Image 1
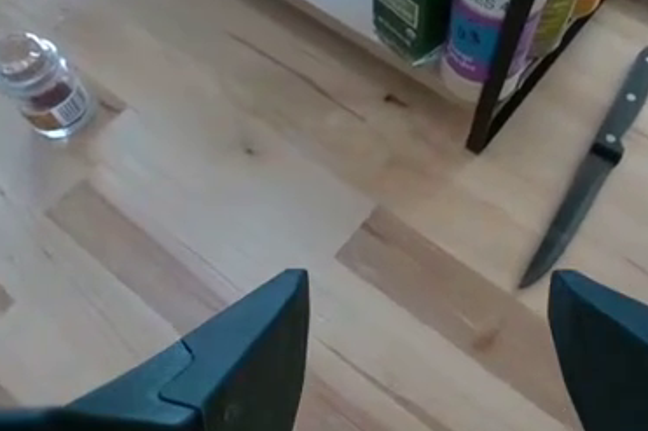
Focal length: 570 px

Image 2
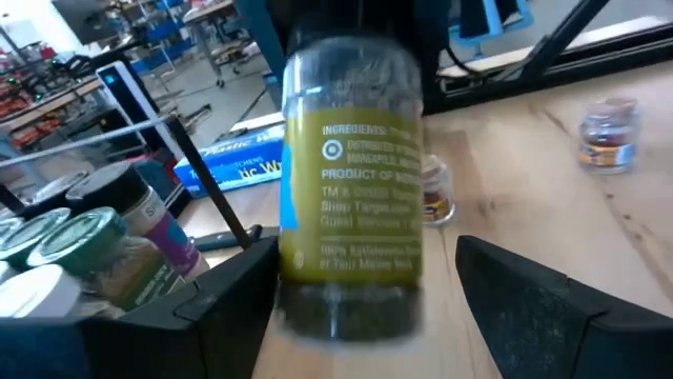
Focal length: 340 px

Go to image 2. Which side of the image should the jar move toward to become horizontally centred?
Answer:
left
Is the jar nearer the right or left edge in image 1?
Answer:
left
